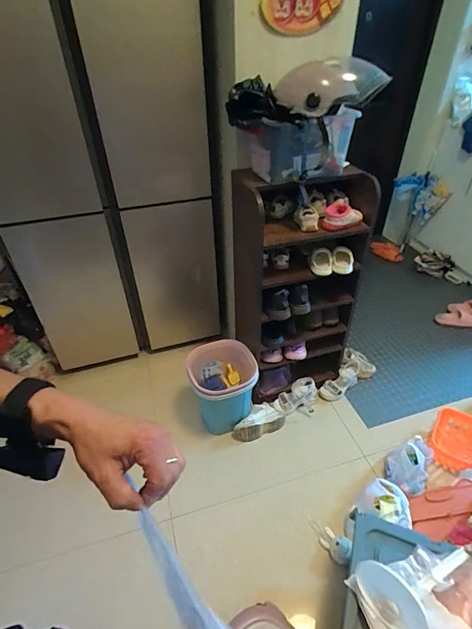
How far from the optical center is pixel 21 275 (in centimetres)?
159.2

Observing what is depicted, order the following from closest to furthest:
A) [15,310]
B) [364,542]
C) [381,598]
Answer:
[381,598], [364,542], [15,310]

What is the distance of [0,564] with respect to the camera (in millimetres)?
1213

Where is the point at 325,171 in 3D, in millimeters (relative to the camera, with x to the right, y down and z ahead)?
(305, -486, 1200)

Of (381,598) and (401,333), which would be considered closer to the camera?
(381,598)

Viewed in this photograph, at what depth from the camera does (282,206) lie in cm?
129.8

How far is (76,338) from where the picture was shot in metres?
1.842

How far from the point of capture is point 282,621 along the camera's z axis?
96.8 centimetres

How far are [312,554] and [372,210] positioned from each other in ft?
4.047

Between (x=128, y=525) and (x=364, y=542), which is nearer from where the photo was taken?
(x=364, y=542)

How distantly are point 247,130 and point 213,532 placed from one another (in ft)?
4.571

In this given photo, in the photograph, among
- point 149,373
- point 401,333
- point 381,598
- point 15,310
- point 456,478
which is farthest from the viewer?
point 401,333

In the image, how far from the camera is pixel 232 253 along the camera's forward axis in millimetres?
1783

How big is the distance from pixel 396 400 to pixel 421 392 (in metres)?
0.157

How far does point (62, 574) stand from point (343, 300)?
4.702 ft

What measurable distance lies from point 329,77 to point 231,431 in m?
1.375

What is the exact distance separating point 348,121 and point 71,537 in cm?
173.1

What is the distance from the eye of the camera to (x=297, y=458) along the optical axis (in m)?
1.517

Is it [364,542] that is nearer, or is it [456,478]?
[364,542]

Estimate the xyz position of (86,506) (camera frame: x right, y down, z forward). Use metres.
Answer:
(-0.553, 0.711, 1.309)

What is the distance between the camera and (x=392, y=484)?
1.288m

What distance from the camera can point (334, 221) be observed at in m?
1.255

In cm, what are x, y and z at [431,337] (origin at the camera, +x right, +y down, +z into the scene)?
(123.8, 14.7, 224.3)
